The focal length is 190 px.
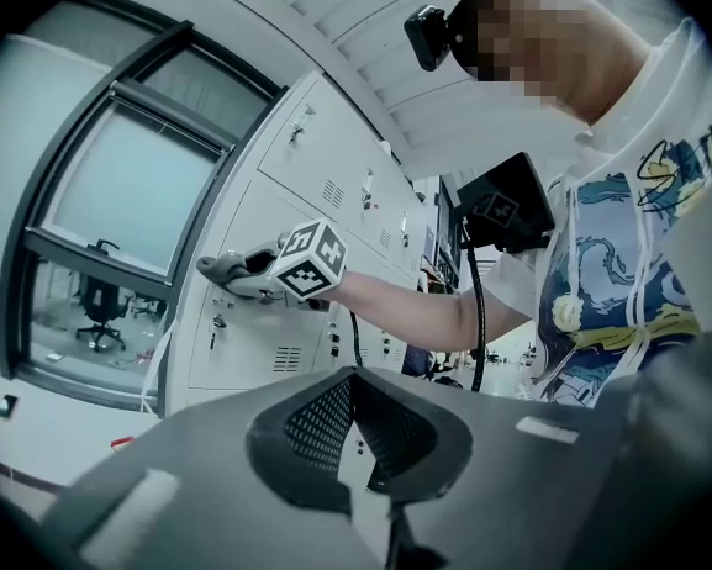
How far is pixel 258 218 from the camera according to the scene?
342 millimetres

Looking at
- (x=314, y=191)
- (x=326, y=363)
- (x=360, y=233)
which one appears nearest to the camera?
(x=314, y=191)

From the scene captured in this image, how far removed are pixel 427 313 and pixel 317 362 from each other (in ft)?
1.094

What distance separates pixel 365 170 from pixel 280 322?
22.12 inches

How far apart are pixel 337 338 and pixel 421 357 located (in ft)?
3.207

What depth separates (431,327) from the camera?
0.980 feet

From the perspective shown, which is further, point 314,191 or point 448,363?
point 448,363

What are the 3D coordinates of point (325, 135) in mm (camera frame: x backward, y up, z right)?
(-444, 433, -89)

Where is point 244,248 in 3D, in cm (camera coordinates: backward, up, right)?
(-32.9, 7.0, -21.7)

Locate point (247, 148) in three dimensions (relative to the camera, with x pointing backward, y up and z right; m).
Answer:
(-0.308, 0.290, -0.232)

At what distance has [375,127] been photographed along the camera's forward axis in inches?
53.20

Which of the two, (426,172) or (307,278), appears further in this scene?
(426,172)

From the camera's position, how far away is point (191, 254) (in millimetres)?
275

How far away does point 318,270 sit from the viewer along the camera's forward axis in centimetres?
22.4

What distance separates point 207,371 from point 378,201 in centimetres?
70.7

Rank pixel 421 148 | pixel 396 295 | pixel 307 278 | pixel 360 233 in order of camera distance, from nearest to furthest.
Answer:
1. pixel 307 278
2. pixel 396 295
3. pixel 360 233
4. pixel 421 148

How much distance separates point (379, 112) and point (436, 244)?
105.38 inches

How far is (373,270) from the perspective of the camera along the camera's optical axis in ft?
2.145

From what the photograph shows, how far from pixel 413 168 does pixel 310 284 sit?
2023 millimetres

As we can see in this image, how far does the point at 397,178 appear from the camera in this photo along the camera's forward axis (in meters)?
0.770

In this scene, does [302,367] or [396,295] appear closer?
[396,295]

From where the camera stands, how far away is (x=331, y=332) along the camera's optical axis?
1.695ft

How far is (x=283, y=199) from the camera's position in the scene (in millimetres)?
378
